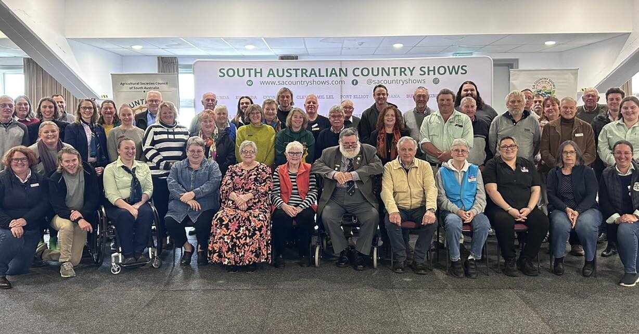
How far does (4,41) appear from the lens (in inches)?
299

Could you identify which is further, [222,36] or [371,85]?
[222,36]

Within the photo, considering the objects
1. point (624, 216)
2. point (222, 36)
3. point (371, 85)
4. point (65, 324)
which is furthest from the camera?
point (222, 36)

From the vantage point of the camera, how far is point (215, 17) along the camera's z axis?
7.32 m

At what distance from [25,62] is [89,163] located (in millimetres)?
7221

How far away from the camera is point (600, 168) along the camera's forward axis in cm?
388

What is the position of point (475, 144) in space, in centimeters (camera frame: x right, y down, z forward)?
(146, -21, 382)

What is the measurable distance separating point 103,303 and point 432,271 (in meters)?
2.42

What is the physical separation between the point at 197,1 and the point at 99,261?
5.38 metres

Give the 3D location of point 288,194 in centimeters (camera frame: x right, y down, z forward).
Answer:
(-28, 24, 357)

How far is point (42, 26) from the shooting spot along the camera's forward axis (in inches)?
263

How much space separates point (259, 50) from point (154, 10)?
2077 mm

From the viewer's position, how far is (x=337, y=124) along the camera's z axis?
3936 mm

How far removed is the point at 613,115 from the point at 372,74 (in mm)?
2890

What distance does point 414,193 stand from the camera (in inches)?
133

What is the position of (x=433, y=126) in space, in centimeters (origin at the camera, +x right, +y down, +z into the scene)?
(105, -37, 374)

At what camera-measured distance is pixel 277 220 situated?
136 inches

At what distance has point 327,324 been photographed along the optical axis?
2367 millimetres

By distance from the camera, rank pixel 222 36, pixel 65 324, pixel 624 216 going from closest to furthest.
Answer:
pixel 65 324 → pixel 624 216 → pixel 222 36

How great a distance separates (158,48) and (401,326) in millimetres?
7877

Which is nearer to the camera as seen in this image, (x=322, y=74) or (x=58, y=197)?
(x=58, y=197)

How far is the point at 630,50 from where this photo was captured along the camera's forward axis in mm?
7160

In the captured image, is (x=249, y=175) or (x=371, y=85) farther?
(x=371, y=85)
